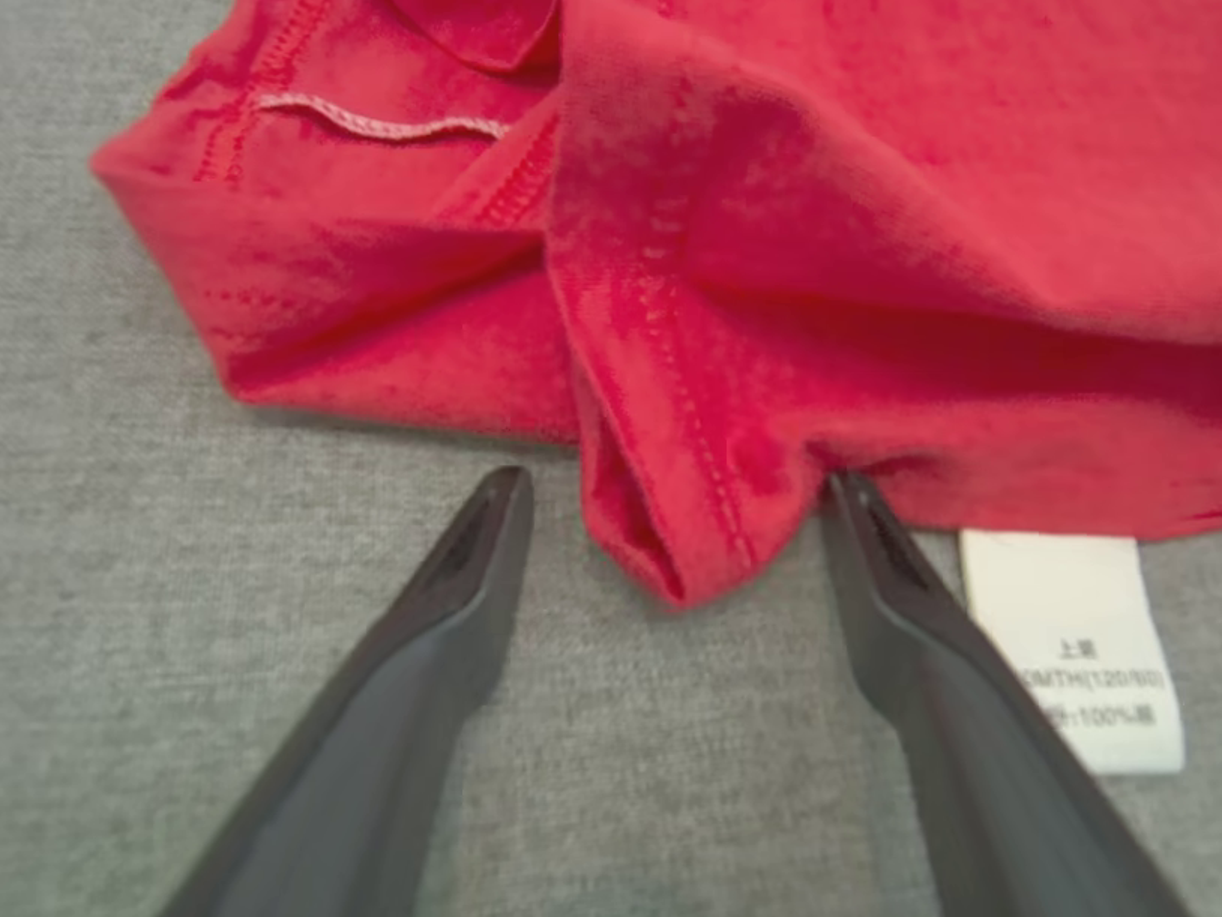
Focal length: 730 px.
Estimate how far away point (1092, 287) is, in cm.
8.8
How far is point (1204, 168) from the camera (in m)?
0.10
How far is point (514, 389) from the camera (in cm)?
9.7
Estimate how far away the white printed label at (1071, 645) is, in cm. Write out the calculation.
Real size ≈ 3.2 cm
Opposite edges: (1042, 534), (1105, 774)
Size in pixels = √((1105 − 1042)² + (774 − 534)²) = 248 px
Distance = focal length × real size ÷ size in pixels = 730 × 3.2 ÷ 248 = 9.4 cm
